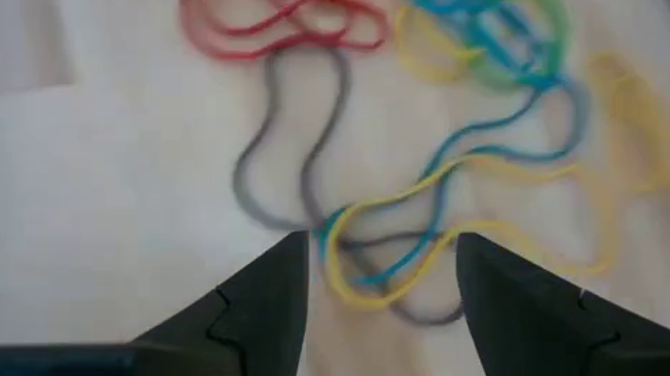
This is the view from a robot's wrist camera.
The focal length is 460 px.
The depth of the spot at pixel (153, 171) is 14.8 centimetres.
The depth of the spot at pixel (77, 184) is 14.0 centimetres.
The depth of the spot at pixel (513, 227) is 18.7 centimetres.
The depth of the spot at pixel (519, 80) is 20.3 centimetres.
